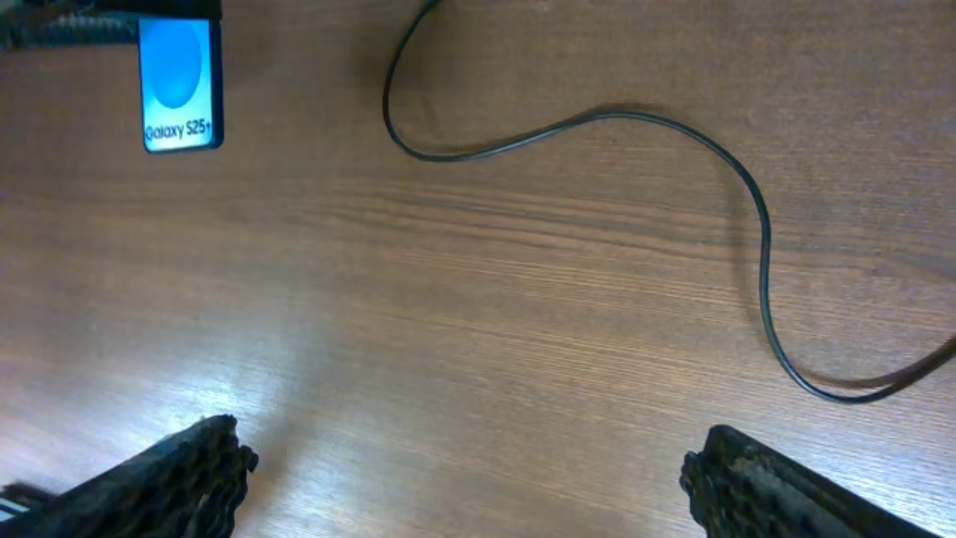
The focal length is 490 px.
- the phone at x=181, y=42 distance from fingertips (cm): 32.7
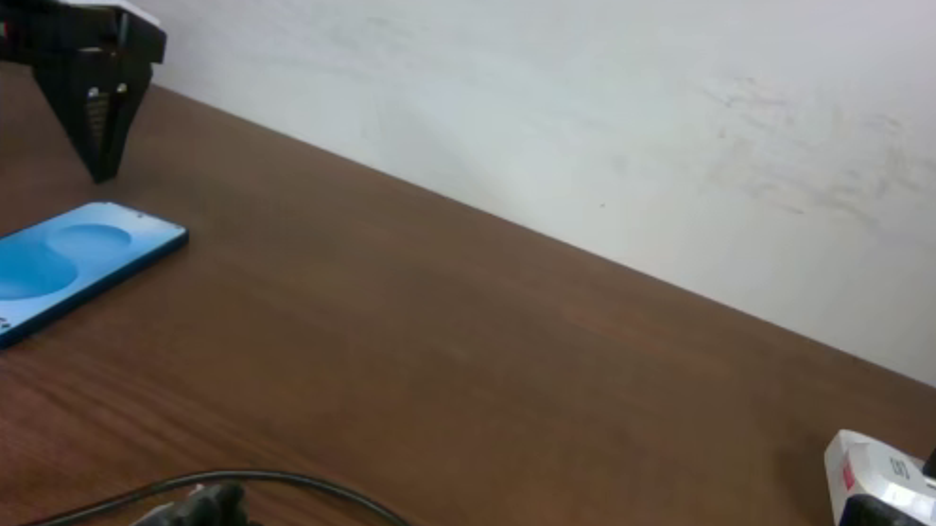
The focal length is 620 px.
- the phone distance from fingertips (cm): 39.5
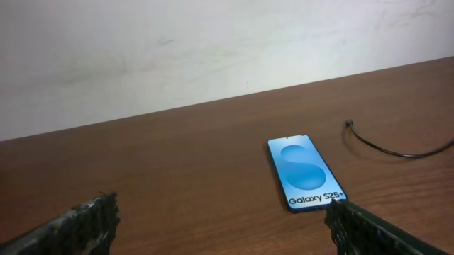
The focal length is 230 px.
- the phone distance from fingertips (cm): 24.7
